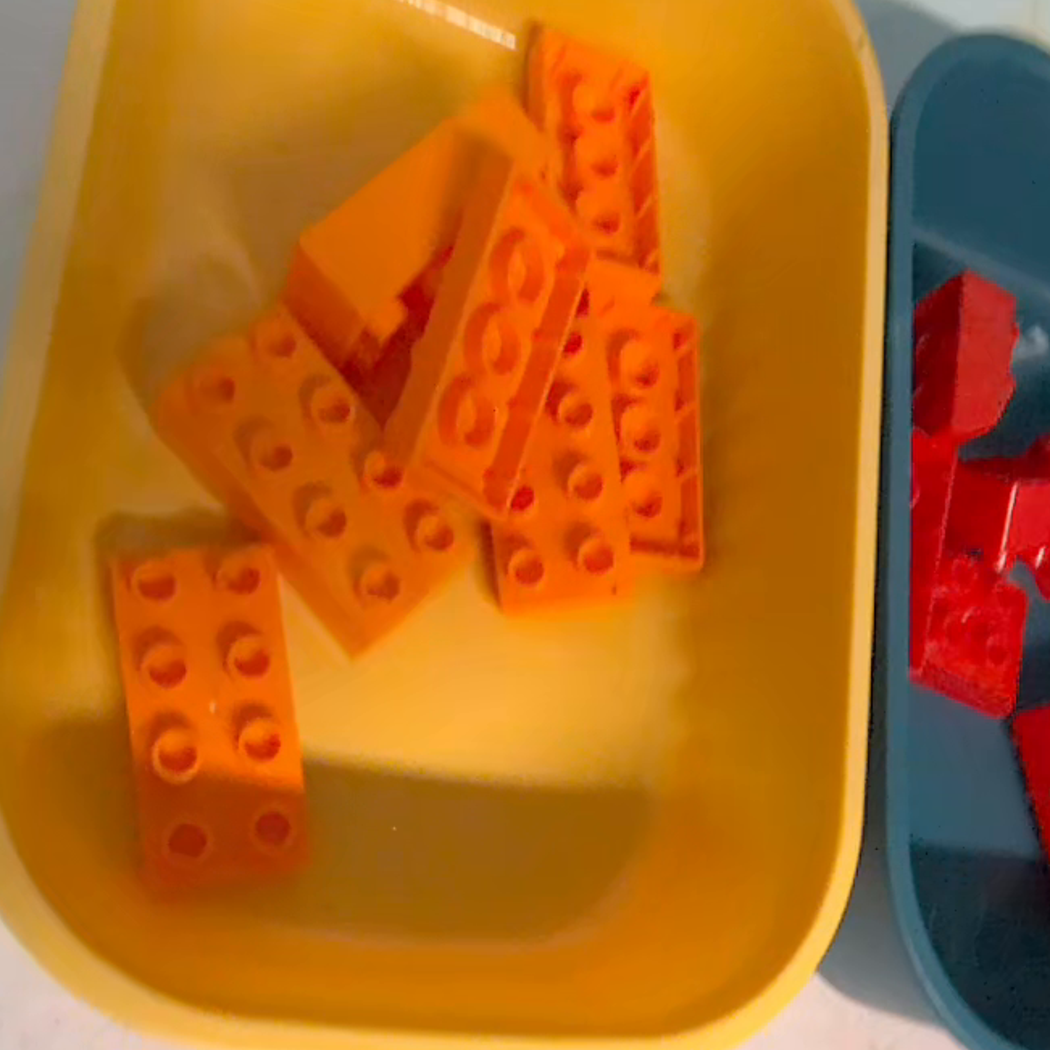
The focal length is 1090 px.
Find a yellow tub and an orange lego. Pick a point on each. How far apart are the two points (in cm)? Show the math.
Yellow tub: pixel (591, 784), depth ≈ 26.8 cm
Orange lego: pixel (204, 670), depth ≈ 22.2 cm
Difference in the image plane ≈ 8.2 cm
Depth difference = 26.8 - 22.2 = 4.6 cm
Straight-line distance = √(difference in the image plane² + depth difference²) = √(8.2² + 4.6²) = 9.4 cm
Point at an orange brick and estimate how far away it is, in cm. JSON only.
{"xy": [516, 273], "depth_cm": 24.2}
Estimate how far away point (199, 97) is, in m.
0.25
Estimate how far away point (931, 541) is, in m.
0.30
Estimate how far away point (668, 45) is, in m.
0.28
